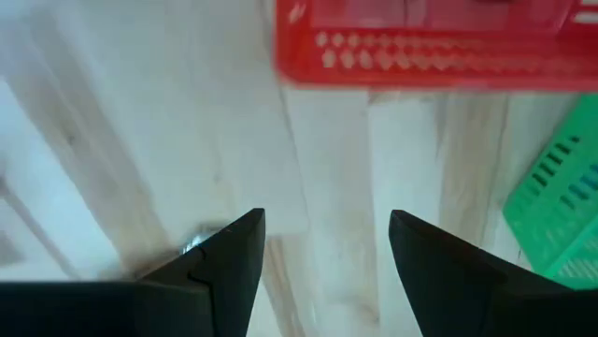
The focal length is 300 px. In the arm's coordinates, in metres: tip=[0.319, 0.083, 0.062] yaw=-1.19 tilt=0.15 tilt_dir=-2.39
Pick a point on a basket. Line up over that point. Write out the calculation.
Basket: pixel (551, 207)
Where the gripper would land: (312, 141)
Error right in the picture ≈ 0.133 m
Error up in the picture ≈ -0.031 m
Picture right, in the arm's axes = (cos(yaw), sin(yaw)) = (cos(-1.19), sin(-1.19)) = (0.372, -0.928)
Picture up, in the arm's axes = (-sin(yaw), cos(yaw)) = (0.928, 0.372)
Move = error right · picture right + error up · picture up = 0.133 · (0.372, -0.928) + (-0.031) · (0.928, 0.372) = (0.021, -0.135) m
Target = tip + move = (0.319, 0.083) + (0.021, -0.135) = (0.340, -0.052) m
Length of the move = √(0.021² + (-0.135)²) = 0.137 m
Lined up before the move (within 0.02 m)? 0.137 ≥ 0.02, so no
